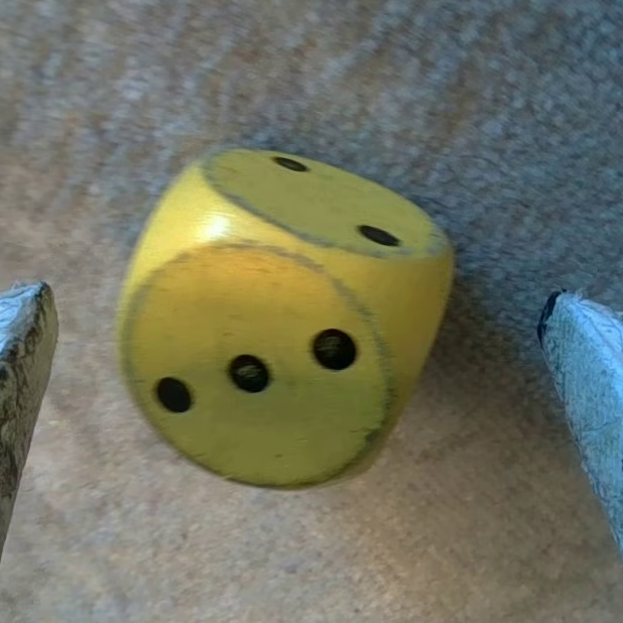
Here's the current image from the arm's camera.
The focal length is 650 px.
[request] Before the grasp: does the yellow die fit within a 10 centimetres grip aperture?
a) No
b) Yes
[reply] b
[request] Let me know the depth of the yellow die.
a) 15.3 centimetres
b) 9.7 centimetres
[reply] b
